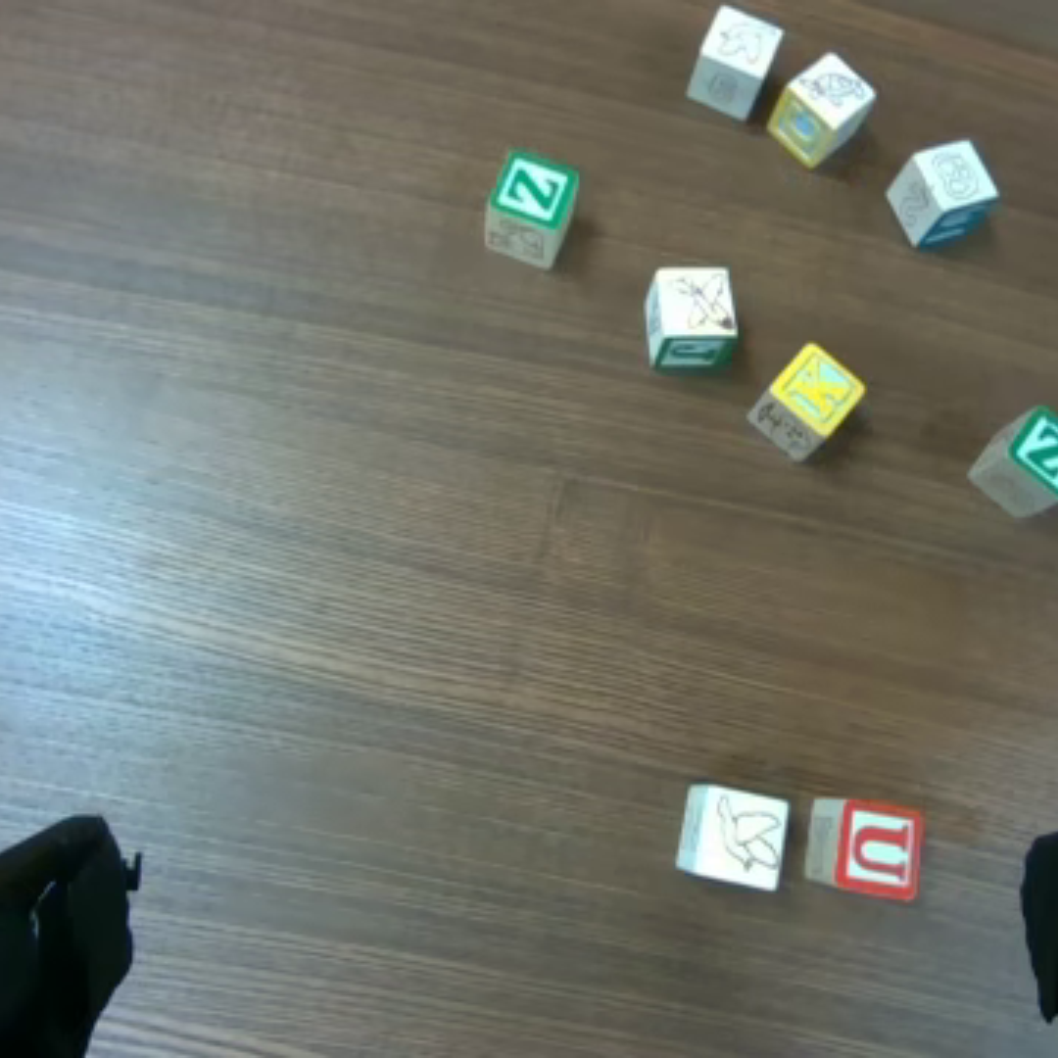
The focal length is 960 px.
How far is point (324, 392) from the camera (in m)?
0.38
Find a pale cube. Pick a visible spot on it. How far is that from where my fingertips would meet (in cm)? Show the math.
Where the fingertips would meet: at (581, 869), depth ~ 9.5 cm
Pale cube: at (724, 60), depth ~ 41.5 cm
Forward = object depth - fingertip depth = 41.5 - 9.5 = 32.0 cm
Right of the fingertips ~ 5.9 cm
Down from the fingertips ~ -24.0 cm
Total distance = sqrt(forward**2 + right**2 + down**2) = sqrt(32.0**2 + 5.9**2 + (-24.0)**2) = 40.4 cm
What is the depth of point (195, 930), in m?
0.32
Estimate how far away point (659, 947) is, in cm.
34.0
